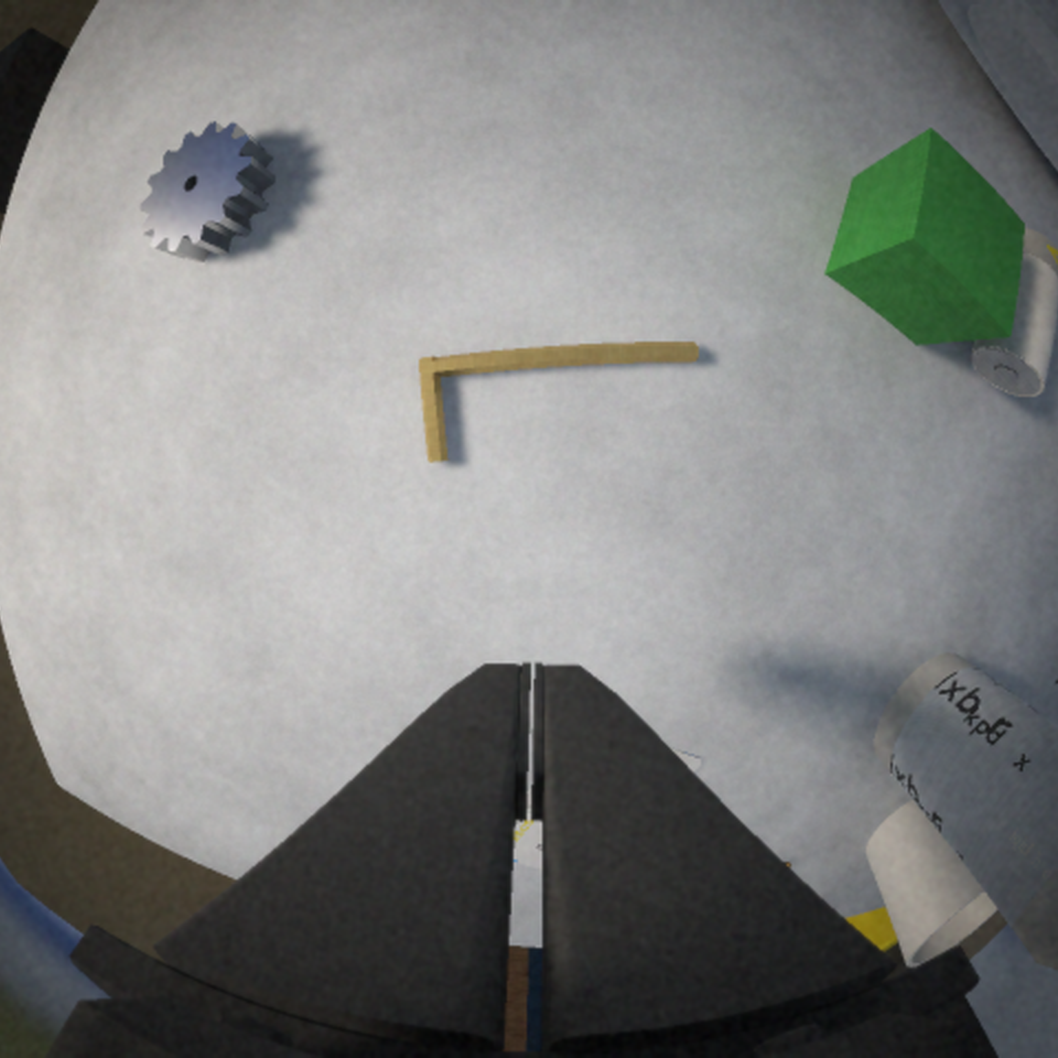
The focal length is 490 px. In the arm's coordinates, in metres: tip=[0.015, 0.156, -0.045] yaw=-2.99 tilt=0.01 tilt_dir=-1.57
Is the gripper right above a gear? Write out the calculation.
Gear: at (212, 197)
Where the gripper would land: (534, 596)
Gap right in the image ~ -0.102 m
Gap up in the image ~ 0.129 m
Image right, in the arm's axes = (cos(yaw), sin(yaw)) = (cos(-2.99), sin(-2.99)) = (-0.989, -0.151)
Image up, in the arm's axes = (-sin(yaw), cos(yaw)) = (0.151, -0.989)
Move = gap right * image right + gap up * image up = -0.102 * (-0.989, -0.151) + 0.129 * (0.151, -0.989) = (0.120, -0.112) m
Goal = tip + move = (0.015, 0.156) + (0.120, -0.112) = (0.135, 0.044) m
Length of the move = sqrt(0.120**2 + (-0.112)**2) = 0.164 m
Lined up (within 0.02 m)? 0.164 >= 0.02, so no
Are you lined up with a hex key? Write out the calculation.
Hex key: at (530, 360)
Where the gripper would land: (534, 596)
Gap right in the image ~ -0.002 m
Gap up in the image ~ 0.070 m
Image right, in the arm's axes = (cos(yaw), sin(yaw)) = (cos(-2.99), sin(-2.99)) = (-0.989, -0.151)
Image up, in the arm's axes = (-sin(yaw), cos(yaw)) = (0.151, -0.989)
Move = gap right * image right + gap up * image up = -0.002 * (-0.989, -0.151) + 0.070 * (0.151, -0.989) = (0.013, -0.069) m
Goal = tip + move = (0.015, 0.156) + (0.013, -0.069) = (0.028, 0.087) m
Length of the move = sqrt(0.013**2 + (-0.069)**2) = 0.070 m
Lined up (within 0.02 m)? 0.070 >= 0.02, so no
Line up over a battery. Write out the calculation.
Battery: at (1030, 333)
Where the gripper would land: (534, 596)
Gap right in the image ~ 0.170 m
Gap up in the image ~ 0.101 m
Image right, in the arm's axes = (cos(yaw), sin(yaw)) = (cos(-2.99), sin(-2.99)) = (-0.989, -0.151)
Image up, in the arm's axes = (-sin(yaw), cos(yaw)) = (0.151, -0.989)
Move = gap right * image right + gap up * image up = 0.170 * (-0.989, -0.151) + 0.101 * (0.151, -0.989) = (-0.153, -0.126) m
Goal = tip + move = (0.015, 0.156) + (-0.153, -0.126) = (-0.138, 0.030) m
Length of the move = sqrt((-0.153)**2 + (-0.126)**2) = 0.198 m
Already lined up (within 0.02 m)? 0.198 >= 0.02, so no
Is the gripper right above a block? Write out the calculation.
Block: at (931, 245)
Where the gripper would land: (534, 596)
Gap right in the image ~ 0.099 m
Gap up in the image ~ 0.108 m
Image right, in the arm's axes = (cos(yaw), sin(yaw)) = (cos(-2.99), sin(-2.99)) = (-0.989, -0.151)
Image up, in the arm's axes = (-sin(yaw), cos(yaw)) = (0.151, -0.989)
Move = gap right * image right + gap up * image up = 0.099 * (-0.989, -0.151) + 0.108 * (0.151, -0.989) = (-0.082, -0.122) m
Goal = tip + move = (0.015, 0.156) + (-0.082, -0.122) = (-0.067, 0.034) m
Length of the move = sqrt((-0.082)**2 + (-0.122)**2) = 0.147 m
Lined up (within 0.02 m)? 0.147 >= 0.02, so no
